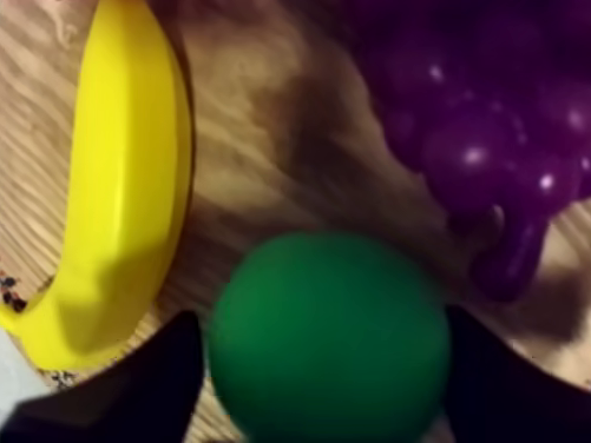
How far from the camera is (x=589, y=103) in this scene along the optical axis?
61mm

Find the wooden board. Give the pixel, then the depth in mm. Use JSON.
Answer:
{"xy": [270, 131], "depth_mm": 132}

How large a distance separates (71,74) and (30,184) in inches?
1.86

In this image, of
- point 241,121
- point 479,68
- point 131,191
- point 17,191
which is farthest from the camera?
point 17,191

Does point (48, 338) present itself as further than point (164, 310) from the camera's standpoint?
No

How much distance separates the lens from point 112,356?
0.471 feet

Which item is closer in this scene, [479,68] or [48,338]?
[479,68]

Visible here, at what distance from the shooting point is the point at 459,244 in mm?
127

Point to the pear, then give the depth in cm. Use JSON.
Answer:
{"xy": [329, 337], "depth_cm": 9.4}

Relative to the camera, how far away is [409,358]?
0.312 ft

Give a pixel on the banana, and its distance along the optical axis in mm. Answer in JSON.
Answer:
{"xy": [123, 190], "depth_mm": 111}

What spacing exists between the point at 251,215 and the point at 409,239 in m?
0.05

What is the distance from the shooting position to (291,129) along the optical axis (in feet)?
0.43

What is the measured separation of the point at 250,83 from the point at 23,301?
0.14 metres

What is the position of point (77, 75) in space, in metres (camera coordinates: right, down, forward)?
(-0.078, -0.051, 0.143)

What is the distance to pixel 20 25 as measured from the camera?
13.8 centimetres

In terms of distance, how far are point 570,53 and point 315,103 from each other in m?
0.07

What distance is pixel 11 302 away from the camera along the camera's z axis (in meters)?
0.17

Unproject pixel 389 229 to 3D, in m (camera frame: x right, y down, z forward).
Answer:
(0.027, 0.002, 0.132)

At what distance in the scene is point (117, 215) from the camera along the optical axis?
4.44 inches
